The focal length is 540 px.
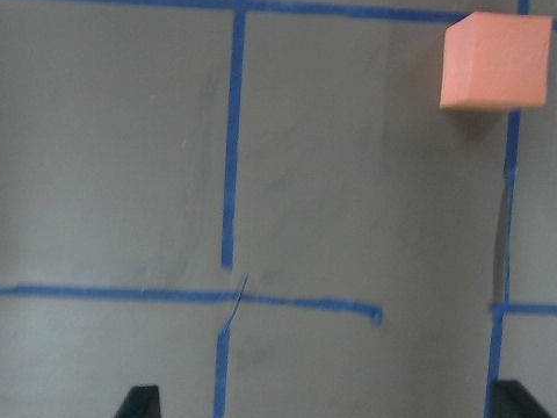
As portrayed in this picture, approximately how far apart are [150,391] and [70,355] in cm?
35.8

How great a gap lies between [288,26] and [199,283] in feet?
0.745

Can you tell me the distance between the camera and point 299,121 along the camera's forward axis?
0.447 meters

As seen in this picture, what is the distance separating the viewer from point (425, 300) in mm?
466

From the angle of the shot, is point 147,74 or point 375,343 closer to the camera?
point 147,74

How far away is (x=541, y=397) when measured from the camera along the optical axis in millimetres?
478

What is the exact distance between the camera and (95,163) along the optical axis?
17.52 inches

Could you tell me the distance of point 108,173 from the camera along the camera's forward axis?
446mm

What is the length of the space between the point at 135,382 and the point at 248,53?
0.294m

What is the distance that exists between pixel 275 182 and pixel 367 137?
0.281 feet

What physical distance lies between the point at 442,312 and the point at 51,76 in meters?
0.383

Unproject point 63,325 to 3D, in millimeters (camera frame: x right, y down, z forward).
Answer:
(-182, 99, 457)

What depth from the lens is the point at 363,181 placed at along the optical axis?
45.4cm

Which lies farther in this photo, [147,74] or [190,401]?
[190,401]

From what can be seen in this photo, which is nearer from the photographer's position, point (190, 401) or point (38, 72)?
point (38, 72)

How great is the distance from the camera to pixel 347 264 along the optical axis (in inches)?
18.13

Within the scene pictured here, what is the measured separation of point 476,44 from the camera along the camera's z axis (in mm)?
387

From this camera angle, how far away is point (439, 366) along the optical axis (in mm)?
472

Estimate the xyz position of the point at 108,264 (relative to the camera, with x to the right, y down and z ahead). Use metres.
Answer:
(-0.143, 0.046, 0.454)

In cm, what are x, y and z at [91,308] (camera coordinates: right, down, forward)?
(-15.8, 8.4, 45.7)

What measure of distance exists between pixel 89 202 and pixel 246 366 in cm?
19.2
